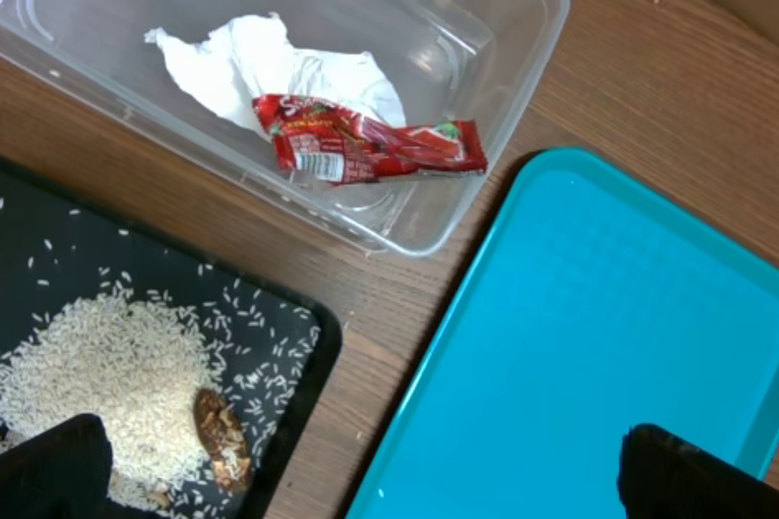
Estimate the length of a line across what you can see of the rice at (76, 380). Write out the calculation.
Real size: about 11.9 cm
Opposite edges: (10, 358), (191, 419)
Apparent size = sqrt((191 - 10)^2 + (419 - 358)^2) = 191 px
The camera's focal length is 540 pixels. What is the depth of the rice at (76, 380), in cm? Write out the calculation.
Depth = focal length * real size / apparent size = 540 * 11.9 / 191 = 33.6 cm
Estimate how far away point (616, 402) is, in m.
0.42
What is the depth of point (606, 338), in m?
0.42
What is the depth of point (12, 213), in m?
0.34
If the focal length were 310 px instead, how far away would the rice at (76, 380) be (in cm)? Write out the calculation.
Depth = focal length * real size / apparent size = 310 * 11.9 / 191 = 19.3 cm
